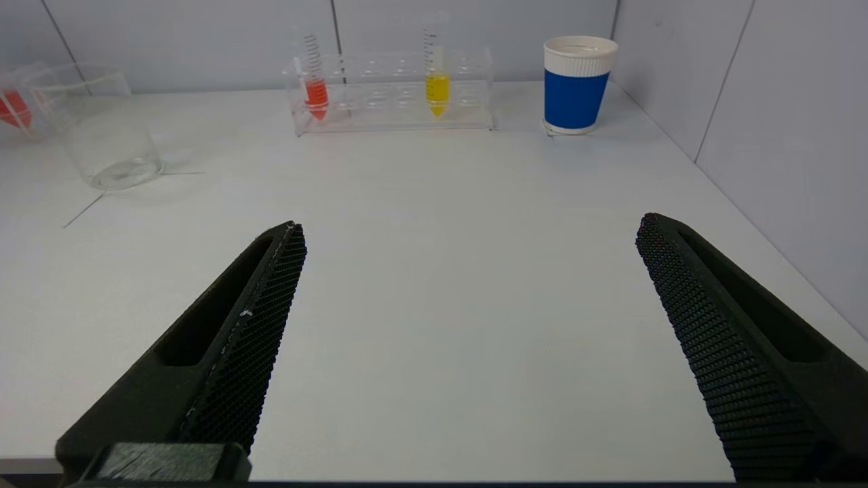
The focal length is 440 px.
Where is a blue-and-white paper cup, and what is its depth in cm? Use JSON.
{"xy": [580, 55], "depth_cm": 44.3}
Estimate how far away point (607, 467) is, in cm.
20.9
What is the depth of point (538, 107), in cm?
57.3
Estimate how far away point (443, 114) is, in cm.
53.4
